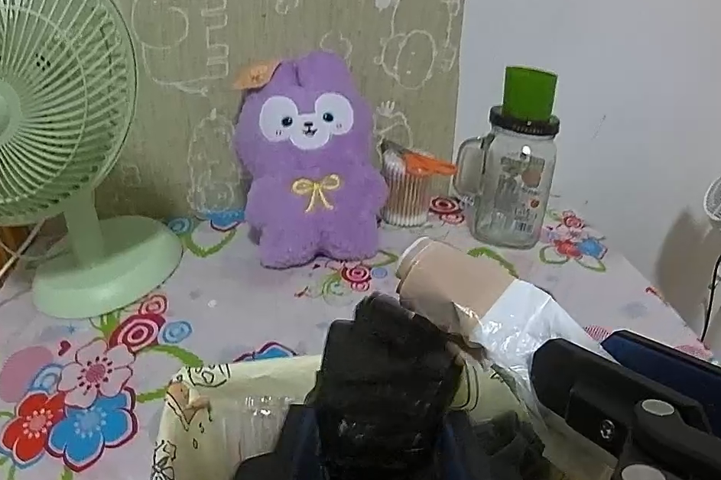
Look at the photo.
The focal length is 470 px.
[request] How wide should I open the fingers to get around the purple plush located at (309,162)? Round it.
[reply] approximately 0.14 m
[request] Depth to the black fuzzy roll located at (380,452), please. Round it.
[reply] approximately 0.11 m
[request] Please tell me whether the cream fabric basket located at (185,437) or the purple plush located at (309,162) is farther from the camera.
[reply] the purple plush
